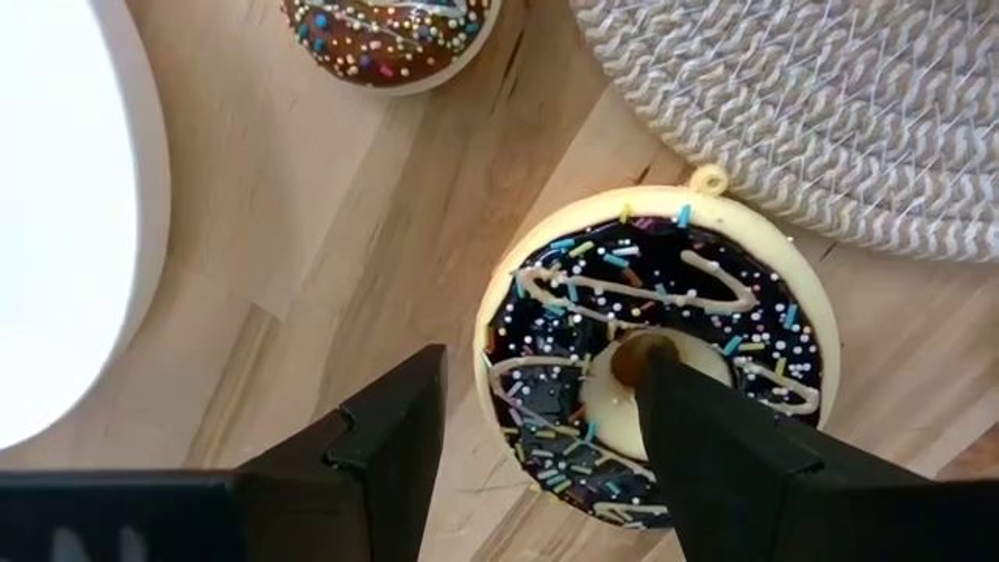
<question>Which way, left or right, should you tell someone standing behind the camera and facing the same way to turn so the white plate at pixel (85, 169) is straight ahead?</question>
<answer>Left</answer>
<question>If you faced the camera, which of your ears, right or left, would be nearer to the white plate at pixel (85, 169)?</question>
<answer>Right</answer>
